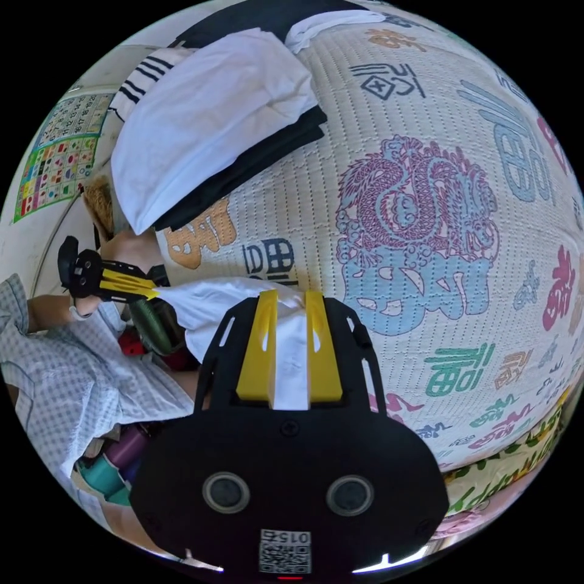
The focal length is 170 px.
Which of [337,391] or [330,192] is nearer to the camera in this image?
[337,391]

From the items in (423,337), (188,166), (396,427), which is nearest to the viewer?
(396,427)

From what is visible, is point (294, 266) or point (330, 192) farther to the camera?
point (294, 266)

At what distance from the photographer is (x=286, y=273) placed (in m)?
0.200

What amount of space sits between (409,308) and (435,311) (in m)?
0.032

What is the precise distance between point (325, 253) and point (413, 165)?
0.416 ft

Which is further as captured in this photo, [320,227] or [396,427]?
[320,227]

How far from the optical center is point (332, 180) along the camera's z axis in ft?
0.460

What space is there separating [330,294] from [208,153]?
0.188 metres

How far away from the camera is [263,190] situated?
171mm

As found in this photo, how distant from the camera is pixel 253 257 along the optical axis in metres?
0.210

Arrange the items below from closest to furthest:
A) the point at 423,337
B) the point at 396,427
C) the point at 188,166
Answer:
the point at 396,427 → the point at 188,166 → the point at 423,337

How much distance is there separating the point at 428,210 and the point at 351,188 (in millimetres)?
76

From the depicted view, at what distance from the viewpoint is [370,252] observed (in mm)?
153

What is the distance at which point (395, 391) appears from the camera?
0.667ft

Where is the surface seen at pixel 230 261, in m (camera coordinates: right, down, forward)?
(-0.089, -0.051, 0.228)

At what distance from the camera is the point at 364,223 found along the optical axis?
0.145 m

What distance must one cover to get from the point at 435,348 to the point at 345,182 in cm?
21.1

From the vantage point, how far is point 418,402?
7.63 inches

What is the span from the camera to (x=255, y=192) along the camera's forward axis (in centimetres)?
17.5

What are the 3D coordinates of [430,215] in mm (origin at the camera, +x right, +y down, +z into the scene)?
(126, -75, 116)

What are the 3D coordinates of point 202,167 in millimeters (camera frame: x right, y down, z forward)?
(-92, -131, 129)

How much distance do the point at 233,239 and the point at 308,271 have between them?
0.111 meters
